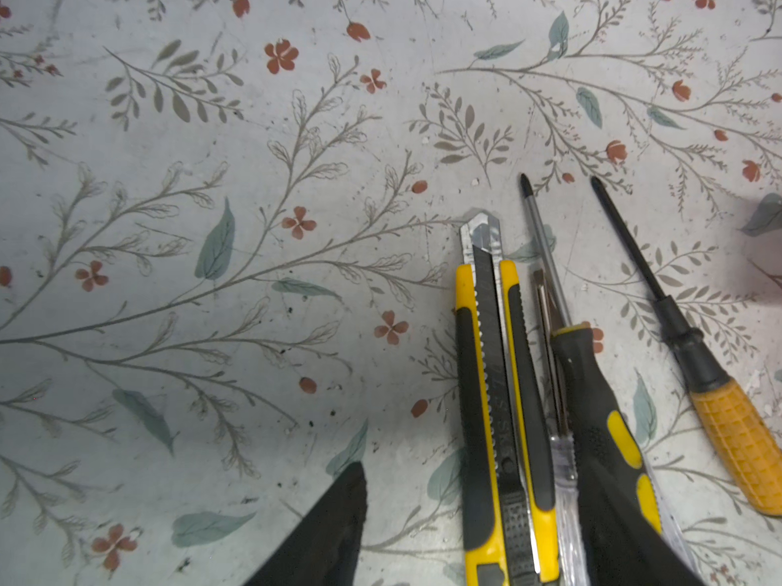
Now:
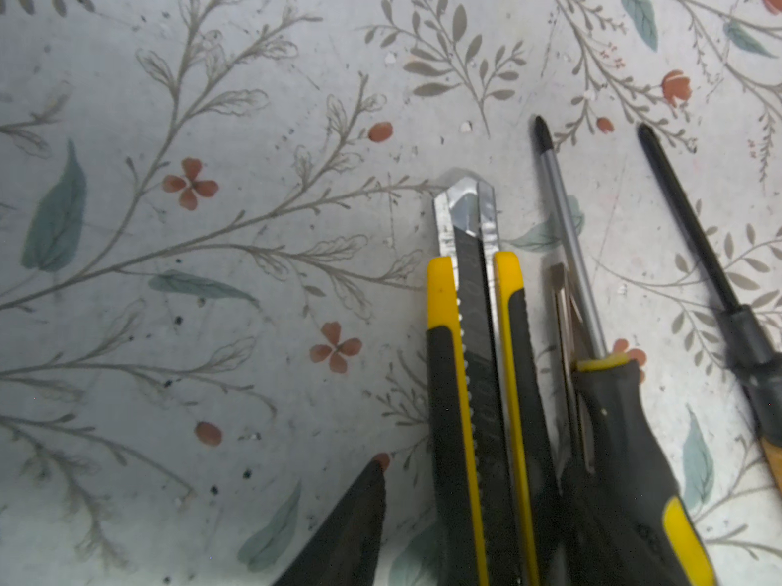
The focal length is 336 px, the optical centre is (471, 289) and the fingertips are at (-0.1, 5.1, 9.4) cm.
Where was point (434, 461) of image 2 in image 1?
[459, 404]
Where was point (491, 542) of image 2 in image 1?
[498, 453]
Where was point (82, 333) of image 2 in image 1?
[230, 318]
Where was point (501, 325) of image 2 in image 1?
[504, 308]
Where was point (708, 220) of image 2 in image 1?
[643, 239]
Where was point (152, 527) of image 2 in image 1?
[271, 448]
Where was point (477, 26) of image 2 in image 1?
[481, 117]
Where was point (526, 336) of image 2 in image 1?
[520, 315]
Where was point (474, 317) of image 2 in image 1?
[486, 304]
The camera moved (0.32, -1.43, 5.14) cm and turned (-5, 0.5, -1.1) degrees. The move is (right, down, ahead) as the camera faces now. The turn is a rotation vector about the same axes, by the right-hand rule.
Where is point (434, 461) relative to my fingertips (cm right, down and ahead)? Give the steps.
Match in image 1: (459, 404)
Lens distortion: small
With the camera's turn undone = (459, 404) rotated by (5, -0.5, 1.1) degrees = (455, 372)
Disparity in y = 372 - 461 = -89 px
Pixels from centre = 372 - 289 = 83 px
Depth = (focal length · move down - pixels from centre · move ahead) / disparity = (336 · (-1.43) - 83 · 5.14) / (-89) = (-480.48 - 426.62) / (-89) = -907.1 / (-89) = 10.2 cm
Right of the camera ≈ -1.1 cm
Down from the camera ≈ 4.9 cm
From the fingertips = (right, down, depth) - fingertips = (-1.1, 4.9, 10.2) - (-0.1, 5.1, 9.4) = (-1.0, -0.2, 0.8) cm
Between the fingers? maybe
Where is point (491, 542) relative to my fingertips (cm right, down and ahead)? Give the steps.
Match in image 1: (498, 453)
Lens distortion: small
With the camera's turn undone = (498, 453) rotated by (5, -0.5, 1.1) degrees = (491, 418)
Disparity in y = 418 - 542 = -124 px
Pixels from centre = 418 - 289 = 129 px
Depth = (focal length · move down - pixels from centre · move ahead) / disparity = (336 · (-1.43) - 129 · 5.14) / (-124) = (-480.48 - 663.06) / (-124) = -1143.54 / (-124) = 9.2 cm
Right of the camera ≈ 0.5 cm
Down from the camera ≈ 6.5 cm
From the fingertips = (right, down, depth) - fingertips = (0.5, 6.5, 9.2) - (-0.1, 5.1, 9.4) = (0.6, 1.4, -0.2) cm
Between the fingers? maybe
